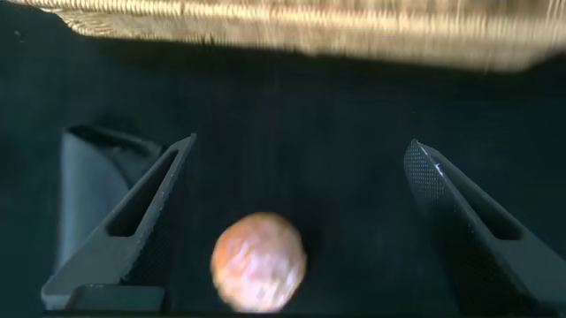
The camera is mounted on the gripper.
- how far away is pixel (285,71) from the camera in this shot
A. 8.2 cm B. 23.5 cm C. 13.8 cm
- B
- Does the camera see the bun @ (258,263) at a greater distance than pixel (87,64)?
A. No B. Yes
- A
- Please tell me the depth of pixel (105,163) as seen from the camera.
A. 13.0 cm B. 22.6 cm
- B
- What depth does the camera see pixel (519,112) at?
A. 41.4 cm B. 22.1 cm
- B
- Could you estimate how far pixel (540,154) is from the camera?
A. 55.2 cm B. 22.1 cm C. 14.0 cm D. 35.0 cm
- B
- What is the depth value of pixel (272,85)?
A. 14.6 cm B. 9.0 cm C. 5.5 cm D. 23.6 cm
- D
- How far is pixel (121,187) from me, looking through this camera?
A. 22.9 cm B. 44.1 cm
- A
